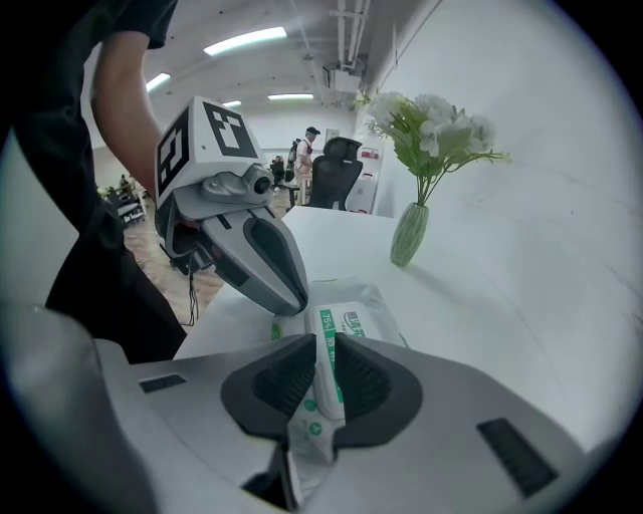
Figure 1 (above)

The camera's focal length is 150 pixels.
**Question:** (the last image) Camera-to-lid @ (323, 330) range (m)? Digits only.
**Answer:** 0.129

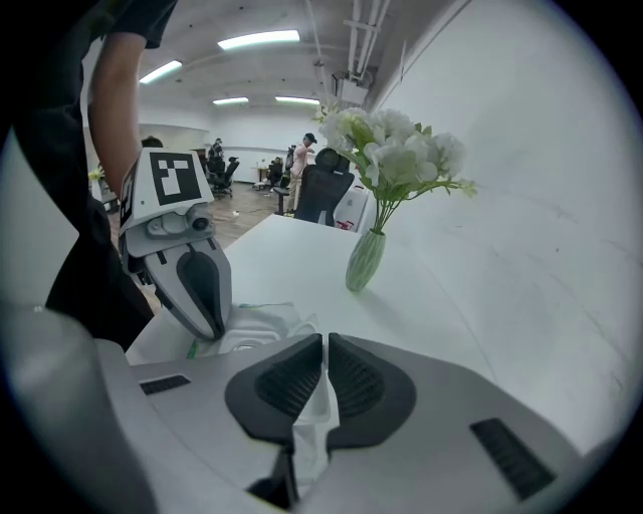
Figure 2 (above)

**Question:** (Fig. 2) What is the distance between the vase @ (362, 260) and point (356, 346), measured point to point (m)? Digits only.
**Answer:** 0.195

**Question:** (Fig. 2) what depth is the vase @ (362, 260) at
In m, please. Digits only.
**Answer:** 0.270

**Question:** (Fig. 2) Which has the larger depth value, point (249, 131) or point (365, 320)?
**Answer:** point (249, 131)

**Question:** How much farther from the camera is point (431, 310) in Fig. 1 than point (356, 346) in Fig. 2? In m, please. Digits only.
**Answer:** 0.121

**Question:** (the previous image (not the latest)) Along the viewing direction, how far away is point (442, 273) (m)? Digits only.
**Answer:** 0.302

